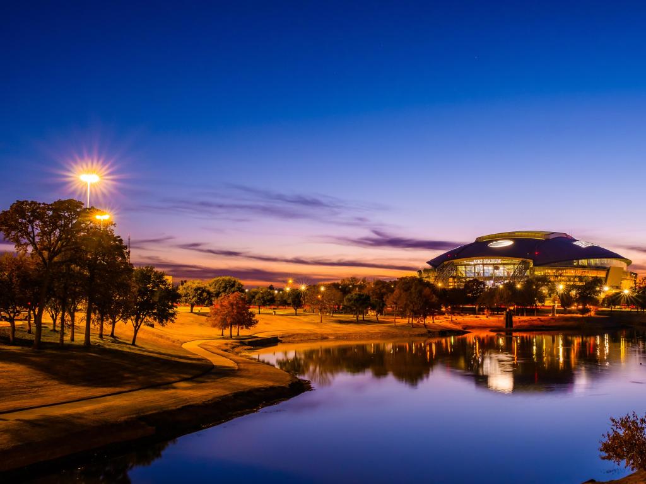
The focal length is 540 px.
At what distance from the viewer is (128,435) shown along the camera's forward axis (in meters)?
26.1

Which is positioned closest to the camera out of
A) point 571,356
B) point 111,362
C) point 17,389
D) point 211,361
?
point 17,389

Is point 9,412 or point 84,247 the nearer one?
point 9,412

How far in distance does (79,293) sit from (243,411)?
18.4 m

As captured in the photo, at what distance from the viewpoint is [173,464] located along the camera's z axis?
957 inches

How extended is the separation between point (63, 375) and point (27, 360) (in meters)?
3.47

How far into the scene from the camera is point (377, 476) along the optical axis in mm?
23969

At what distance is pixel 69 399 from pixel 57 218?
49.5 ft

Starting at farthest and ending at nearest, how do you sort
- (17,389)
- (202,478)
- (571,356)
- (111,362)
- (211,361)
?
(571,356) > (211,361) > (111,362) > (17,389) > (202,478)

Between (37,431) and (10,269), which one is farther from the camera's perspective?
(10,269)

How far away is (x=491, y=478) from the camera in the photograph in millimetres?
24000

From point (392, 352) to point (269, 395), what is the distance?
41193 millimetres

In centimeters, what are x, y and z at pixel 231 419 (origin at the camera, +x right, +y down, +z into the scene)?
(-544, 1059, 3197)

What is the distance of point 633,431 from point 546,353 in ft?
214

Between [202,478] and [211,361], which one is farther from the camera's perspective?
[211,361]

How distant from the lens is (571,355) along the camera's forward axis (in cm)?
7481

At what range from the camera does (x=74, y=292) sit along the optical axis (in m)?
42.1

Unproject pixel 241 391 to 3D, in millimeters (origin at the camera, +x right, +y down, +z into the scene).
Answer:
(-5606, 10361, 37062)

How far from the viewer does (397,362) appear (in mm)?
65562

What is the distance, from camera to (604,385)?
161ft

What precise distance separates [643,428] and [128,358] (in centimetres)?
3534

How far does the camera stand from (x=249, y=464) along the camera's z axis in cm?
2488

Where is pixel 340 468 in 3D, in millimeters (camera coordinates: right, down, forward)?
(807, 10553, 24938)
